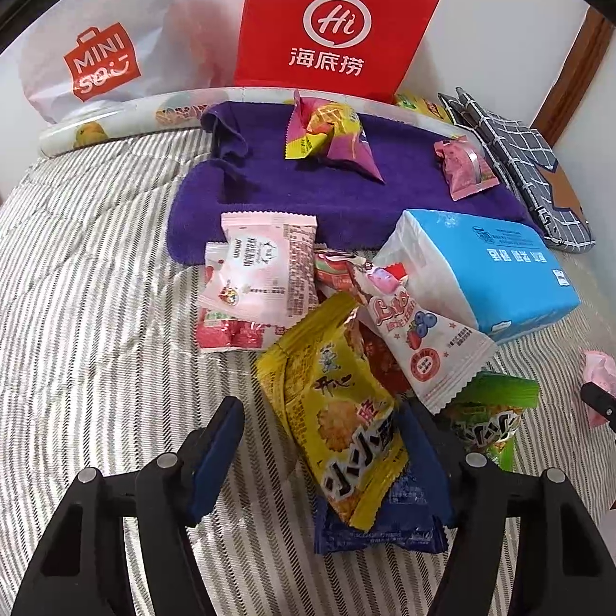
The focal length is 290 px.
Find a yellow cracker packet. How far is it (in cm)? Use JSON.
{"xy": [318, 382], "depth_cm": 10.2}
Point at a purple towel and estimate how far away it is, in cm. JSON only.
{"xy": [241, 185], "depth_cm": 20.1}
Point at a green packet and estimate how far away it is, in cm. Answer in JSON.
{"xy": [485, 414], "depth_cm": 12.0}
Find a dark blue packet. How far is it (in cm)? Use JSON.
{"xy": [405, 522], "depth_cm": 10.4}
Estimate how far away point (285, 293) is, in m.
0.13
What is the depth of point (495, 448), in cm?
13.7
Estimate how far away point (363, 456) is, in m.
0.10
